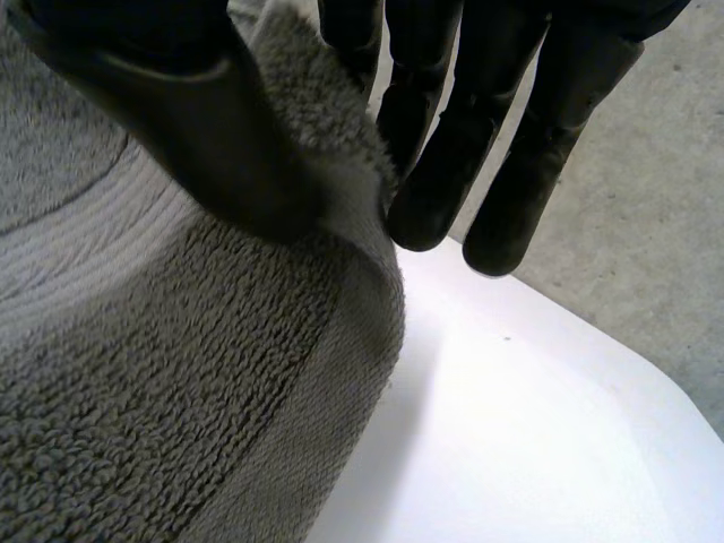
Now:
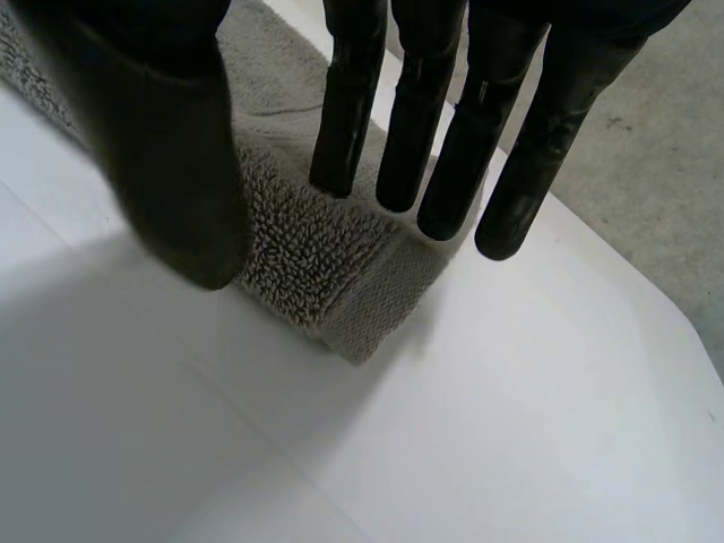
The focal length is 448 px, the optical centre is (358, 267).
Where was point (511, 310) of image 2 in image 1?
[451, 529]
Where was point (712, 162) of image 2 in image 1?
[654, 205]
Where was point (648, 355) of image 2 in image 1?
[659, 484]
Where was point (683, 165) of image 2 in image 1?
[625, 213]
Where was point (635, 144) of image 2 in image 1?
[569, 197]
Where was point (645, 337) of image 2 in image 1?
[645, 449]
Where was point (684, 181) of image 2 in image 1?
[631, 229]
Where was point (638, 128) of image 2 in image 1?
[568, 180]
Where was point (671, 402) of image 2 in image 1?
out of view
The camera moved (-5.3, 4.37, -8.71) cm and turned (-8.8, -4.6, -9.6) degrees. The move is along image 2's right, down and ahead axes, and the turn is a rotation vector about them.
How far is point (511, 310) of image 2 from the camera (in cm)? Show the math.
Same point in image 1: (451, 529)
Lens distortion: small
Corrected for the turn = (451, 529) rotated by (8.8, 4.6, 9.6) degrees = (443, 461)
Parallax in y = 461 - 310 = 151 px
Pixels from centre = 461 - 267 = 194 px
Depth = (focal length * move down - pixels from centre * move ahead) / parallax = (448 * 4.37 - 194 * (-8.71)) / 151 = (1957.76 - (-1689.74)) / 151 = 3647.5 / 151 = 24.2 cm
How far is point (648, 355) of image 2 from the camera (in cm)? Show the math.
Same point in image 1: (659, 484)
Lens distortion: small
Corrected for the turn = (659, 484) rotated by (8.8, 4.6, 9.6) degrees = (655, 462)
Parallax in y = 462 - 355 = 107 px
Pixels from centre = 462 - 267 = 195 px
Depth = (focal length * move down - pixels from centre * move ahead) / parallax = (448 * 4.37 - 195 * (-8.71)) / 107 = (1957.76 - (-1698.45)) / 107 = 3656.21 / 107 = 34.2 cm
